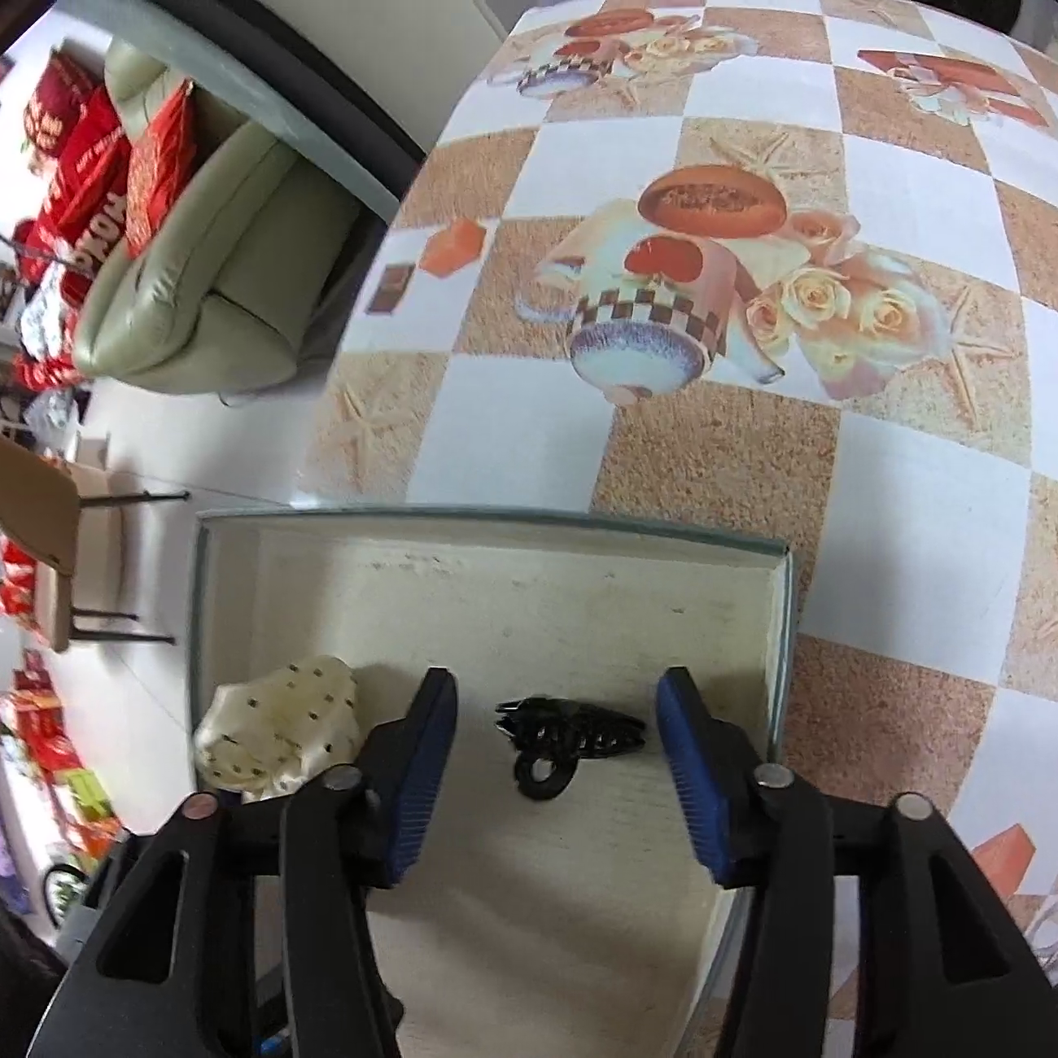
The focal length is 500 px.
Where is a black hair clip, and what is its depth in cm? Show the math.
Pixel: (552, 732)
Endpoints: (518, 754), (630, 715)
Span in pixels = √((630 − 518)² + (754 − 715)²) = 119 px
True span ≈ 3.3 cm
Depth = focal length × true span ÷ span in pixels = 500 × 3.3 ÷ 119 = 13.9 cm
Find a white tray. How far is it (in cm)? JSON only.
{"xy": [566, 927], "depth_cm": 13.2}
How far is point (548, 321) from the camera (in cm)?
15.7
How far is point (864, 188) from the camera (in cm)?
11.6
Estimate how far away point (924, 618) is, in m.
0.108
